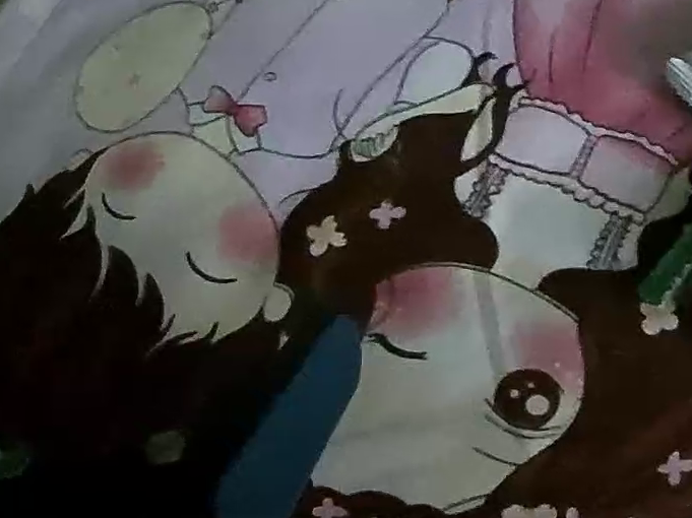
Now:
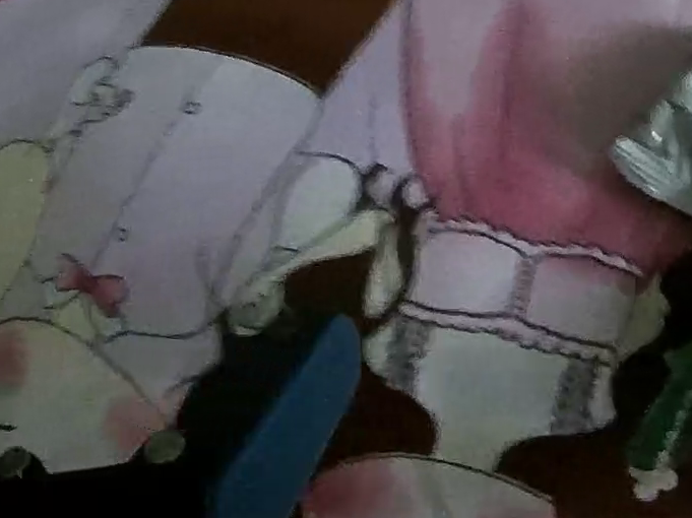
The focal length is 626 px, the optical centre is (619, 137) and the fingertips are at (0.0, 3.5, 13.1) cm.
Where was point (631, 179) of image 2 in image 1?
[678, 90]
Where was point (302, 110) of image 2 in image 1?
[433, 6]
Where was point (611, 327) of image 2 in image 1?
[645, 198]
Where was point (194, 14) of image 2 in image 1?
out of view
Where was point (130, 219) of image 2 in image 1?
[279, 66]
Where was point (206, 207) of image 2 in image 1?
[345, 65]
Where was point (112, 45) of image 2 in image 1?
out of view
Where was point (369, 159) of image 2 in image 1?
[481, 48]
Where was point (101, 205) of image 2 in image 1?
[254, 54]
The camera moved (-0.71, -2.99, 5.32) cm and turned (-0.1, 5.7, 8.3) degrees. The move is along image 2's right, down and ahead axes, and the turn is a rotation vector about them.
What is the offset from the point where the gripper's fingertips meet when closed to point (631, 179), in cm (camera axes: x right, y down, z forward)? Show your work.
Same point in image 1: (678, 90)
Lens distortion: small
Without the rotation = (678, 90) rotated by (0.1, -5.7, -8.3) degrees = (608, 86)
Disparity in y = 86 - 179 = -93 px
Pixels from centre = 86 - 137 = -51 px
Depth = (focal length × move down - pixels from centre × move ahead) / disparity = (626 × (-2.99) - (-51) × 5.32) / (-93) = (-1871.74 - (-271.32)) / (-93) = -1600.42 / (-93) = 17.2 cm
Right of the camera = (x - centre x) × depth / focal length = (631 - 619) × 17.2 / 626 = 0.3 cm
Down from the camera = (y - centre y) × depth / focal length = (179 - 137) × 17.2 / 626 = 1.2 cm
From the fingertips = (right, down, depth) - fingertips = (0.3, 1.2, 17.2) - (0.0, 3.5, 13.1) = (0.3, -2.3, 4.1) cm
Would closing now pinch that exact spot? no
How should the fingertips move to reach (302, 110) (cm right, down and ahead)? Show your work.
Same point in image 1: (433, 6)
Lens distortion: noticeable, but triangulation still works here
Without the rotation = (433, 6) rotated by (0.1, -5.7, -8.3) degrees = (345, 34)
Disparity in y = 34 - 110 = -76 px
Pixels from centre = 34 - 137 = -103 px
Depth = (focal length × move down - pixels from centre × move ahead) / disparity = (626 × (-2.99) - (-103) × 5.32) / (-76) = (-1871.74 - (-547.96)) / (-76) = -1323.78 / (-76) = 17.4 cm
Right of the camera ≈ -9.7 cm
Down from the camera ≈ -0.9 cm
From the fingertips = (right, down, depth) - fingertips = (-9.7, -0.9, 17.4) - (0.0, 3.5, 13.1) = (-9.7, -4.4, 4.3) cm
Would closing now pinch that exact spot? no
